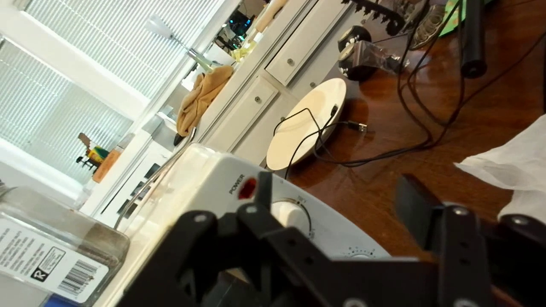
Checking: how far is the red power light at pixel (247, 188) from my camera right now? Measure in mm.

I'd say 187mm.

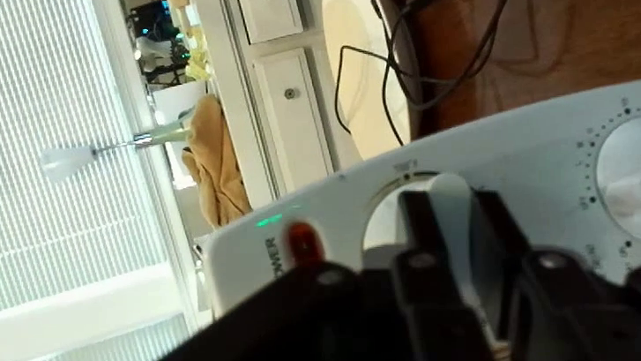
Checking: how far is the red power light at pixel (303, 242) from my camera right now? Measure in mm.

I'd say 170mm.

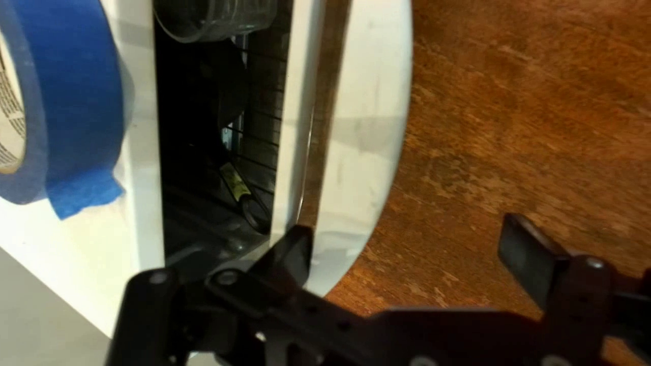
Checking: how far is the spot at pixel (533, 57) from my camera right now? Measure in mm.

I'd say 236mm.

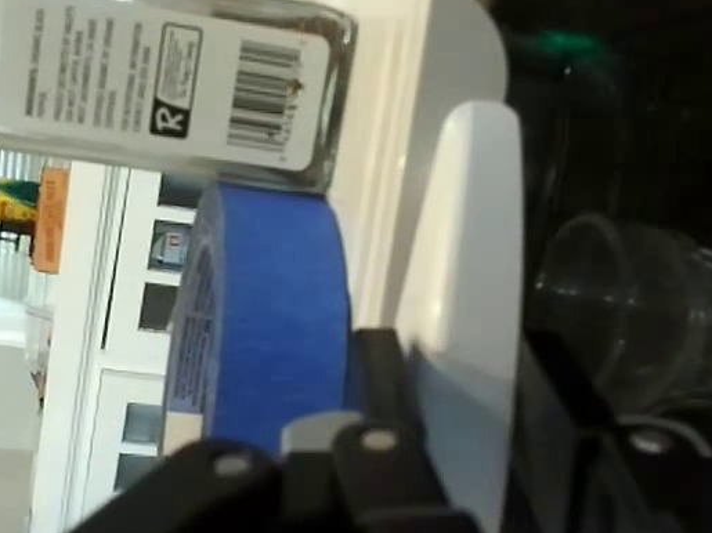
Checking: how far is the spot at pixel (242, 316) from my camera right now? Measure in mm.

I'd say 203mm.

